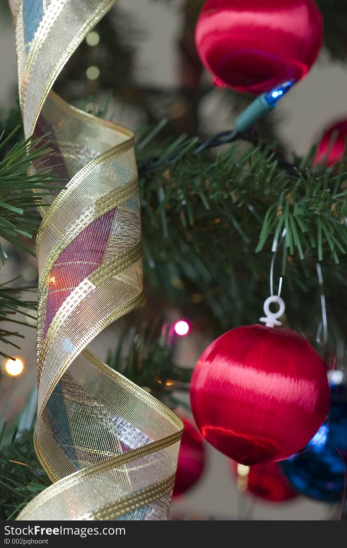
the pink ornament at (263, 481) camera depth: 49.8cm
distance between the pink ornament at (263, 481) and the shiny red ball ornament at (259, 394): 17.8cm
measured distance pixel (116, 274) to pixel (247, 27): 12.1cm
pixel (116, 274) observed depth: 32.9cm
the shiny red ball ornament at (259, 394) camera depth: 33.7cm
estimated depth of pixel (247, 27): 36.0cm
pixel (240, 46) observed depth: 36.2cm
